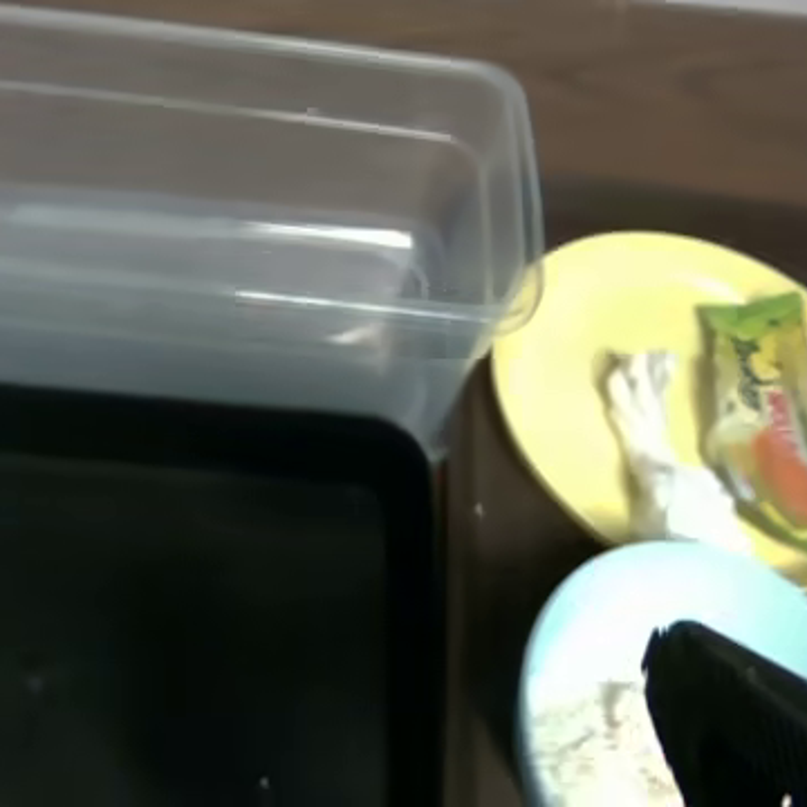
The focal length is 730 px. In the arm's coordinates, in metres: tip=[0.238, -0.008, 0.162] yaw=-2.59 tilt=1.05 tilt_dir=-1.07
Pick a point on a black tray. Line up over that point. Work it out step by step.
Black tray: pixel (39, 559)
Where the gripper would land: (260, 798)
Offset right in the image ≈ -0.087 m
Offset up in the image ≈ 0.080 m
Image right, in the arm's axes = (cos(yaw), sin(yaw)) = (cos(-2.59), sin(-2.59)) = (-0.852, -0.524)
Image up, in the arm's axes = (-sin(yaw), cos(yaw)) = (0.524, -0.852)
Move = offset right × image right + offset up × image up = -0.087 × (-0.852, -0.524) + 0.080 × (0.524, -0.852) = (0.116, -0.023) m
New position = tip + move = (0.238, -0.008) + (0.116, -0.023) = (0.354, -0.031) m
Distance to move = √(0.116² + (-0.023)²) = 0.118 m
Lined up to begin with (within 0.02 m)? 0.118 ≥ 0.02, so no
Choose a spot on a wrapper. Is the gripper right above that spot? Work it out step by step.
Wrapper: pixel (776, 427)
Where the gripper would land: (260, 798)
Offset right in the image ≈ 0.217 m
Offset up in the image ≈ 0.143 m
Image right, in the arm's axes = (cos(yaw), sin(yaw)) = (cos(-2.59), sin(-2.59)) = (-0.852, -0.524)
Image up, in the arm's axes = (-sin(yaw), cos(yaw)) = (0.524, -0.852)
Move = offset right × image right + offset up × image up = 0.217 × (-0.852, -0.524) + 0.143 × (0.524, -0.852) = (-0.110, -0.236) m
New position = tip + move = (0.238, -0.008) + (-0.110, -0.236) = (0.128, -0.244) m
Distance to move = √((-0.110)² + (-0.236)²) = 0.260 m
Lined up (within 0.02 m)? 0.260 ≥ 0.02, so no
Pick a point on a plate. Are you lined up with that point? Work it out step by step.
Plate: pixel (574, 384)
Where the gripper would land: (260, 798)
Offset right in the image ≈ 0.137 m
Offset up in the image ≈ 0.169 m
Image right, in the arm's axes = (cos(yaw), sin(yaw)) = (cos(-2.59), sin(-2.59)) = (-0.852, -0.524)
Image up, in the arm's axes = (-sin(yaw), cos(yaw)) = (0.524, -0.852)
Move = offset right × image right + offset up × image up = 0.137 × (-0.852, -0.524) + 0.169 × (0.524, -0.852) = (-0.028, -0.216) m
New position = tip + move = (0.238, -0.008) + (-0.028, -0.216) = (0.210, -0.224) m
Distance to move = √((-0.028)² + (-0.216)²) = 0.218 m
Lined up (within 0.02 m)? 0.218 ≥ 0.02, so no
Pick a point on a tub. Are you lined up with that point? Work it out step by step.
Tub: pixel (128, 225)
Where the gripper would land: (260, 798)
Offset right in the image ≈ -0.078 m
Offset up in the image ≈ 0.253 m
Image right, in the arm's axes = (cos(yaw), sin(yaw)) = (cos(-2.59), sin(-2.59)) = (-0.852, -0.524)
Image up, in the arm's axes = (-sin(yaw), cos(yaw)) = (0.524, -0.852)
Move = offset right × image right + offset up × image up = -0.078 × (-0.852, -0.524) + 0.253 × (0.524, -0.852) = (0.199, -0.175) m
New position = tip + move = (0.238, -0.008) + (0.199, -0.175) = (0.437, -0.183) m
Distance to move = √(0.199² + (-0.175)²) = 0.265 m
Lined up (within 0.02 m)? 0.265 ≥ 0.02, so no
